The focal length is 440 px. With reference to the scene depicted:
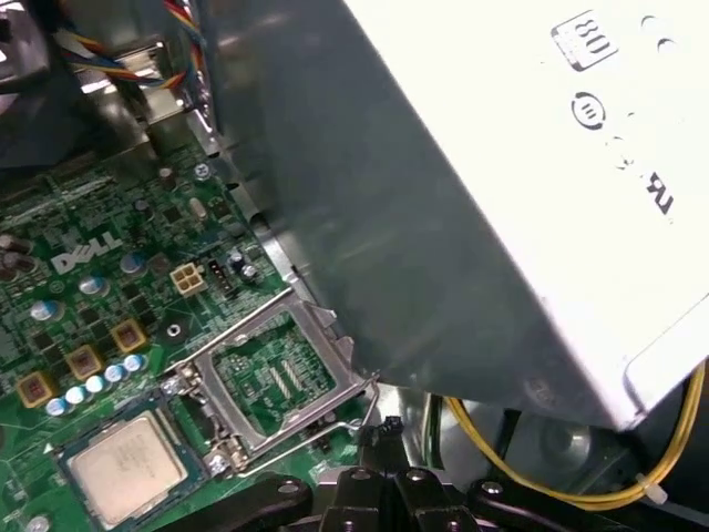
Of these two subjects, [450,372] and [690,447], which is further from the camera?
[690,447]

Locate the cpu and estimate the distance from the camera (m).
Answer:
(125, 471), 0.162 m

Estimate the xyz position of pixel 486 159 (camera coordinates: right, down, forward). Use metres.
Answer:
(0.019, -0.016, 0.063)

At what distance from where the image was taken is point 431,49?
65 mm

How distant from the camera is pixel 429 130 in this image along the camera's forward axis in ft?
0.205

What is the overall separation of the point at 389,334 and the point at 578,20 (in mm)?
88

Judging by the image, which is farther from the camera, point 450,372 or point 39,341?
point 39,341

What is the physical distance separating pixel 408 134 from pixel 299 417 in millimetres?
133

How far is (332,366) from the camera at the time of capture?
0.170 metres

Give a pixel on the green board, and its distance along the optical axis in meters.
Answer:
[101, 288], 0.173 meters

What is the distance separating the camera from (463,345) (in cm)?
8.9

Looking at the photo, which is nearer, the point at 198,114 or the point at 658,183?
the point at 658,183

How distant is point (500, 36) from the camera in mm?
68

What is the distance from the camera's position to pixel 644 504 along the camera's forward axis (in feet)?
0.635

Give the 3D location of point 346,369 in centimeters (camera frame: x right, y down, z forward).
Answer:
(-0.3, 3.7, 16.8)

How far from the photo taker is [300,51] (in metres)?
0.084

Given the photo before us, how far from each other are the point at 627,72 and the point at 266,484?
10.7 centimetres

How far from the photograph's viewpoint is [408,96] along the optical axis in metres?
0.063

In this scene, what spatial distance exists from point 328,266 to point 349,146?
6.7cm
